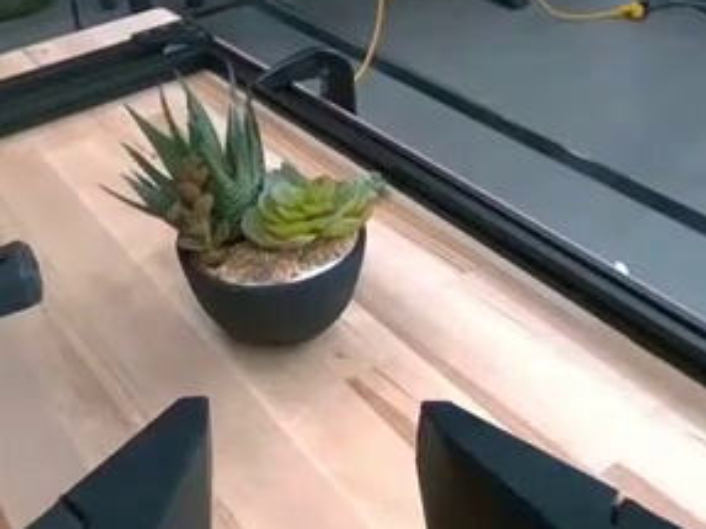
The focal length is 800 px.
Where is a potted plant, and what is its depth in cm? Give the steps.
Position in the image: (271, 225)
Opposite edges: (155, 158), (352, 288)
Span in pixels = √((352 − 155)² + (288 − 158)²) = 236 px
Actual span ≈ 12.6 cm
Distance from the camera = focal length × actual span ÷ span in pixels = 800 × 12.6 ÷ 236 = 42.7 cm
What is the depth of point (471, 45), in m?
2.855
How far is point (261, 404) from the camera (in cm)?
41.2
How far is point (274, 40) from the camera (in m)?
3.018
